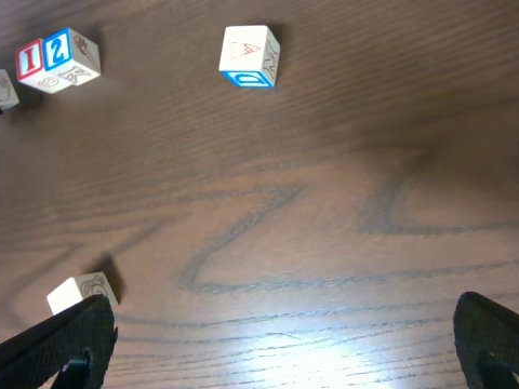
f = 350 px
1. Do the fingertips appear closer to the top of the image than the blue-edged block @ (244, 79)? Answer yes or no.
No.
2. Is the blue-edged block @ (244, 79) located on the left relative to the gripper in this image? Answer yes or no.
Yes.
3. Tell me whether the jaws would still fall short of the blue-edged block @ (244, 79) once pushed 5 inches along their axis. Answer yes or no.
Yes.
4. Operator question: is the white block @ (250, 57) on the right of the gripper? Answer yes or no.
No.
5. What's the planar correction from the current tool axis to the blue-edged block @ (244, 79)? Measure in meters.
Left 0.024 meters, up 0.042 meters.
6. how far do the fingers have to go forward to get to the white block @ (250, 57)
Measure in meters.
0.167 meters.
